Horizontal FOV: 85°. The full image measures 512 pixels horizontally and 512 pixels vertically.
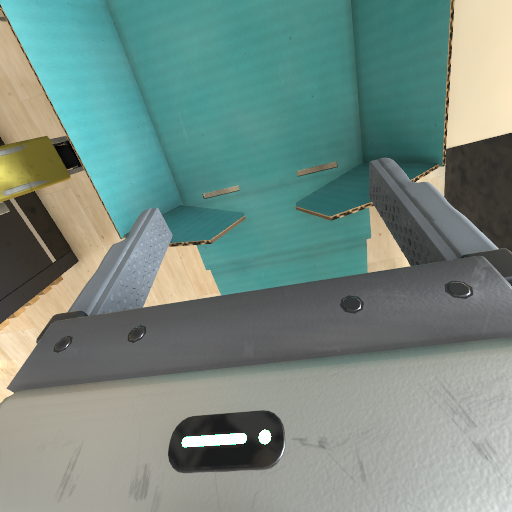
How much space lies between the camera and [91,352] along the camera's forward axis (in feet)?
0.218

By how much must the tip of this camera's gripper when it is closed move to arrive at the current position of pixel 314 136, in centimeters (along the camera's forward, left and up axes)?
(6.1, -4.1, 6.1)

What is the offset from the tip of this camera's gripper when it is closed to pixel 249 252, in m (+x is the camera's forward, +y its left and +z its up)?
(0.111, 0.009, -0.026)

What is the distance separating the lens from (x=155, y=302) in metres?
1.325

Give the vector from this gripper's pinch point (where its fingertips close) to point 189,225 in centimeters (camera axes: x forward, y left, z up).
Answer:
(4.9, 5.0, -0.7)

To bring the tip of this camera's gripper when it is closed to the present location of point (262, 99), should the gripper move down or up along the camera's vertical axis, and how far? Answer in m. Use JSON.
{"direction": "up", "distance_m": 0.084}

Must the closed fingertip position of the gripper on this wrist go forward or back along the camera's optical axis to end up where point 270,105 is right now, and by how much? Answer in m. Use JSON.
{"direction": "forward", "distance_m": 0.053}

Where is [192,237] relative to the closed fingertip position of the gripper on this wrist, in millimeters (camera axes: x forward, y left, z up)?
(31, 44, -17)

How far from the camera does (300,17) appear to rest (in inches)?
7.03

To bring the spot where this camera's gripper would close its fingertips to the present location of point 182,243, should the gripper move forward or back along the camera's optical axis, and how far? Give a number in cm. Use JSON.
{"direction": "forward", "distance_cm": 2.9}

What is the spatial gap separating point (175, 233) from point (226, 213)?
41mm

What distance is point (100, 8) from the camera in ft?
0.586

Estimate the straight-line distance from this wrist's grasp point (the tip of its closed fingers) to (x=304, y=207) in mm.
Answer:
48

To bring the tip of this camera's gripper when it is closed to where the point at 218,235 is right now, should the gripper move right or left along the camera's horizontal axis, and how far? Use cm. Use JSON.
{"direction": "left", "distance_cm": 2.7}

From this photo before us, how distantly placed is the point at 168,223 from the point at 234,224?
53 millimetres

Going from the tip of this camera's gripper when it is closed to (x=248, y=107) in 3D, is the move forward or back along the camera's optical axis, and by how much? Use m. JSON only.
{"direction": "forward", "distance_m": 0.055}

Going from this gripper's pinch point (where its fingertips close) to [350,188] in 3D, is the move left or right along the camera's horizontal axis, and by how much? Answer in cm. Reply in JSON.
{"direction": "right", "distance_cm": 6.0}

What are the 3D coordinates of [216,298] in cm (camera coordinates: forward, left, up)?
(7.0, 1.0, -1.1)

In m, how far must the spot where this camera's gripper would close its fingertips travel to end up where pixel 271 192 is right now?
0.087

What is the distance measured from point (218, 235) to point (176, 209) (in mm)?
71
